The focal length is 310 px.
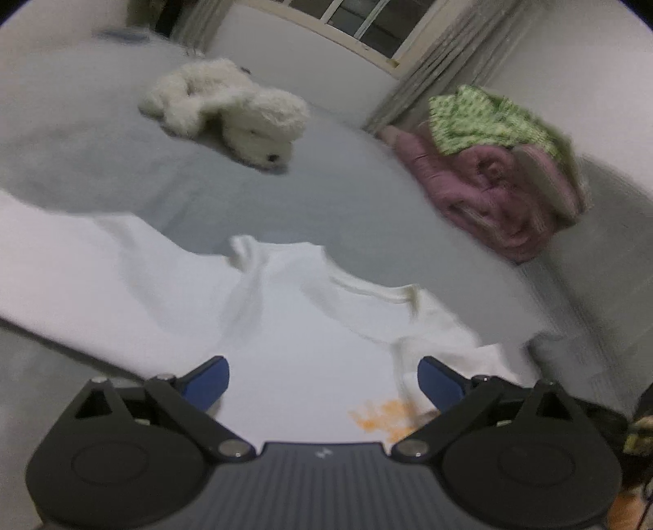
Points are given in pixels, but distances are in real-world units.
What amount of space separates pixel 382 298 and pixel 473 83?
2.359 m

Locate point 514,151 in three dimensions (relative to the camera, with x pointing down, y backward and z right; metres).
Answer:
(-0.439, -0.765, 0.611)

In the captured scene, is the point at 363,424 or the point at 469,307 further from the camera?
the point at 469,307

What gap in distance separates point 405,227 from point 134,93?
584 millimetres

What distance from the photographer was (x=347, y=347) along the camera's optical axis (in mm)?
252

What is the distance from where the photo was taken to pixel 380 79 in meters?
1.888

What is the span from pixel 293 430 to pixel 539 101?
7.131ft

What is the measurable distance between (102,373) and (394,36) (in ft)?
8.786

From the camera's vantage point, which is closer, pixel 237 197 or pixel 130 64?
pixel 237 197

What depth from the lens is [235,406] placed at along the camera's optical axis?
0.541 feet

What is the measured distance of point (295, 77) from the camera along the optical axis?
1893 mm

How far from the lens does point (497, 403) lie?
0.267ft

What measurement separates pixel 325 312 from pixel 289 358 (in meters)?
0.065

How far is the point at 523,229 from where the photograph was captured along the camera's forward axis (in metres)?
0.917

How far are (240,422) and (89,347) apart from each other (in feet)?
0.321

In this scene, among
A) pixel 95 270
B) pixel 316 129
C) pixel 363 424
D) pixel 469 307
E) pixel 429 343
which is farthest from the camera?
pixel 316 129

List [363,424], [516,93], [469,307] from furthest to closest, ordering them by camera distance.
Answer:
[516,93], [469,307], [363,424]

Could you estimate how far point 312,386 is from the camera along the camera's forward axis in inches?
8.13

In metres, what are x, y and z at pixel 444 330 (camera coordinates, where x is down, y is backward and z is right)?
(0.052, -0.358, 0.151)

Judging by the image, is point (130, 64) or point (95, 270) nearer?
point (95, 270)

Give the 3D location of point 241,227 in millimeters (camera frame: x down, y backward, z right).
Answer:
(-61, -294, -81)

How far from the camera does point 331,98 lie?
199.9cm

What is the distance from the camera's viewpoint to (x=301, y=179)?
0.464 m
